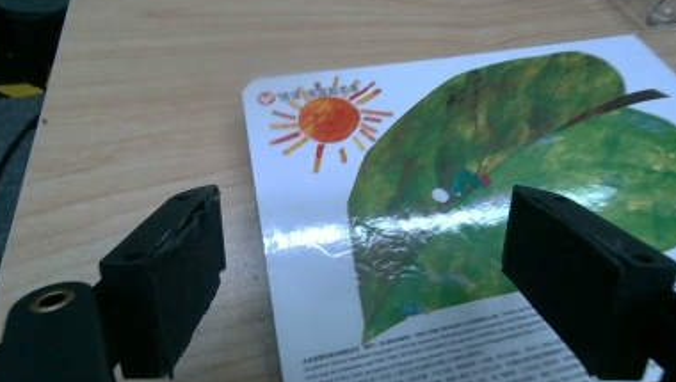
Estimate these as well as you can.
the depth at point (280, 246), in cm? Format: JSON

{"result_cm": 12.5}

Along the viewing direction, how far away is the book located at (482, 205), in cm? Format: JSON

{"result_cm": 13.8}

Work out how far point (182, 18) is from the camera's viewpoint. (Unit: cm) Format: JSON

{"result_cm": 19.0}

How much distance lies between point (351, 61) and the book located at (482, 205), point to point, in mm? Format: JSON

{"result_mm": 91}

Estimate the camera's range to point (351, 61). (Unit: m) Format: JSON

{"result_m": 0.181}

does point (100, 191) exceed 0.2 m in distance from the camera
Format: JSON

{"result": false}

